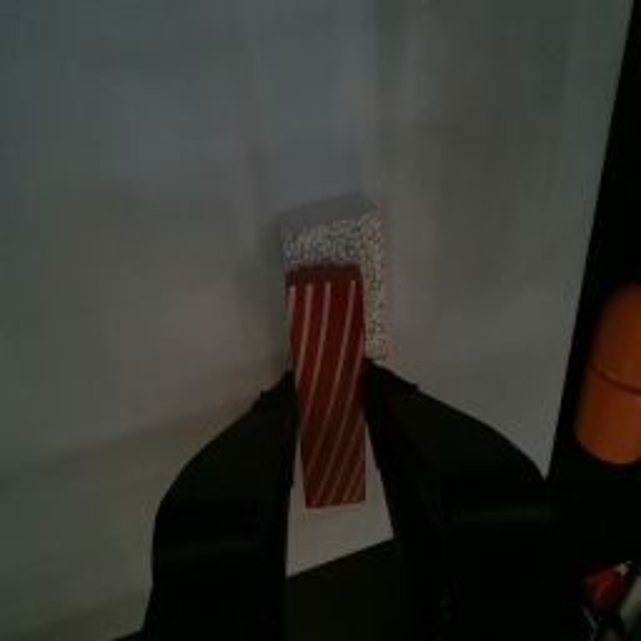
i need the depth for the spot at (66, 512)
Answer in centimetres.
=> 17.6
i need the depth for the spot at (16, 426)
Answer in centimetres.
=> 15.8
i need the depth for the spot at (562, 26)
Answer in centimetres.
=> 13.4
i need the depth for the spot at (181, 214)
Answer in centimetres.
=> 13.8
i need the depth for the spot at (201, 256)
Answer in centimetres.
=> 14.5
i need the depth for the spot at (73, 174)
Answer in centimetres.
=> 12.9
